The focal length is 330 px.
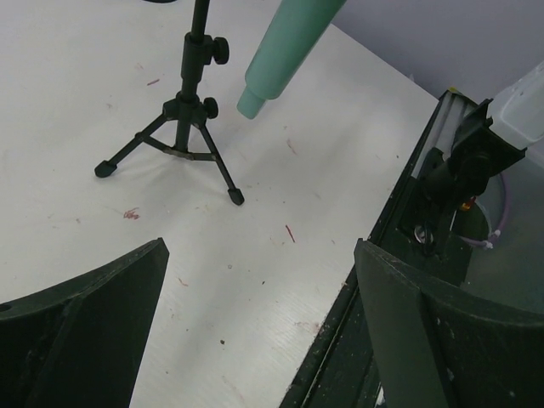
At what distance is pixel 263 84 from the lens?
0.793 feet

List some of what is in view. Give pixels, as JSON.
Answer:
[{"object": "tripod", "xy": [191, 127]}]

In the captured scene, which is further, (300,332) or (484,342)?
(300,332)

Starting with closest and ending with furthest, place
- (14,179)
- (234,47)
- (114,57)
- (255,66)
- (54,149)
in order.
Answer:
(255,66)
(14,179)
(54,149)
(114,57)
(234,47)

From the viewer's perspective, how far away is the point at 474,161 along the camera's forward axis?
1.304 feet

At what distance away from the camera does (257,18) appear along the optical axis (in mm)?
598

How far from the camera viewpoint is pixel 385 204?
47.6cm

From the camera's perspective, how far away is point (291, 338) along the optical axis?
342mm

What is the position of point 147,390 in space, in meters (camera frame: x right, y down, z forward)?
(-0.108, 0.156, 0.282)

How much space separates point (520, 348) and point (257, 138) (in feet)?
1.407

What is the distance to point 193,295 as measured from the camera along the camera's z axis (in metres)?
0.332

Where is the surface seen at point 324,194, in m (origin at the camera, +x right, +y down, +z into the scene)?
(0.067, -0.019, 0.449)

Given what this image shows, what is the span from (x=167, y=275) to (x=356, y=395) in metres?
0.227

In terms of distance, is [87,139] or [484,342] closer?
[484,342]

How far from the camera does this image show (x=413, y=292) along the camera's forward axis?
0.088m

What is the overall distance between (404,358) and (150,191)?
333 mm

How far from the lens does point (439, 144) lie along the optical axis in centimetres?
58.4

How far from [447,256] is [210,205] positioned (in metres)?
0.333
